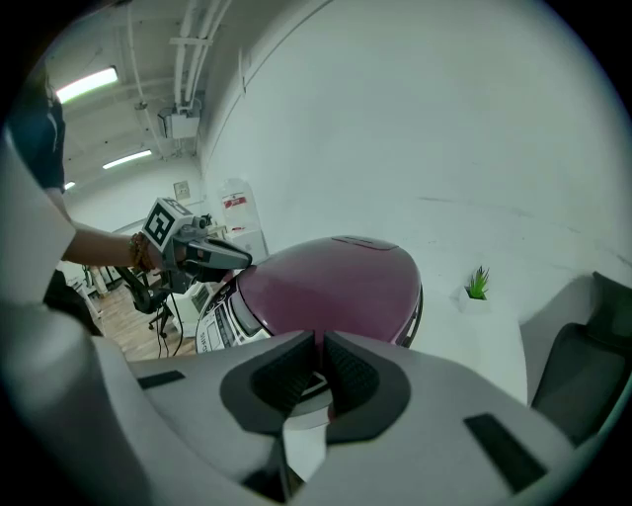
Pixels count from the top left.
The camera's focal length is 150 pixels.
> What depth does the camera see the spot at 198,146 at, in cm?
296.4 centimetres
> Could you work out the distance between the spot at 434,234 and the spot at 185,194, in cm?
601.4 centimetres
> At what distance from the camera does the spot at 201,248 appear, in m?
0.196 metres
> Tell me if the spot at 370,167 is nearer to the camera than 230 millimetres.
no
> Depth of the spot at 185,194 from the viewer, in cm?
369.1 centimetres
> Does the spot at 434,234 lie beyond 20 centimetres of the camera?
yes
